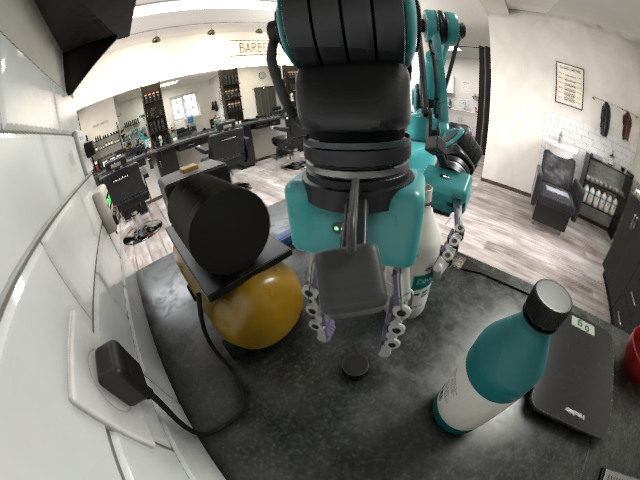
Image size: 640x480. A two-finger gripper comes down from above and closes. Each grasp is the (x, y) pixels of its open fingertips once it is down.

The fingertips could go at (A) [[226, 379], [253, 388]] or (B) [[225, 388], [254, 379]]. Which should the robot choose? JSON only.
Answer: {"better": "B", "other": "slips"}

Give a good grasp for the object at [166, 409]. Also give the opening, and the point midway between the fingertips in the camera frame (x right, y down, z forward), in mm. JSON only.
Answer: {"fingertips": [[230, 391], [254, 393]], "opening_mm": 34, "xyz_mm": [-99, 195, 262]}

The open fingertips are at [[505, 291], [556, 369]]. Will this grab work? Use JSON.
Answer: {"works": true}

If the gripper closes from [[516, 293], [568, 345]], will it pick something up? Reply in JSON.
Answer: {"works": true}

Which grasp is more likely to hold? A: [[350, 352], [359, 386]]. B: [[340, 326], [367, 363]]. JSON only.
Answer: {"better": "A", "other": "finger_hits_object"}

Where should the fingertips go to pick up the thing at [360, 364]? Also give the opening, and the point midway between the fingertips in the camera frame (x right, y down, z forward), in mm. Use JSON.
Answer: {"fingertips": [[334, 368], [376, 370]], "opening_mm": 54, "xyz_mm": [45, 166, 282]}

